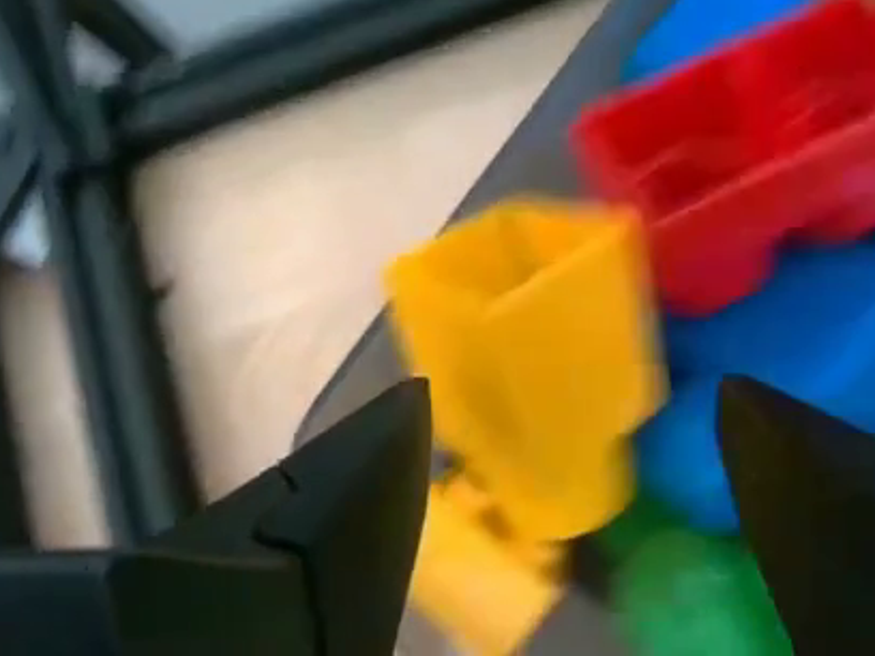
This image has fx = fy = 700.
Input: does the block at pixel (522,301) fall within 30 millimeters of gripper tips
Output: Yes.
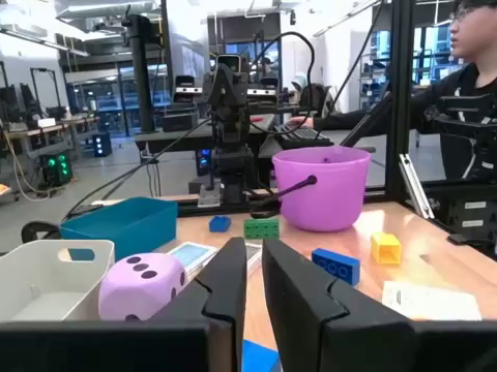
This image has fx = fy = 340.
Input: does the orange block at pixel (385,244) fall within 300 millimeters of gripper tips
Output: No.
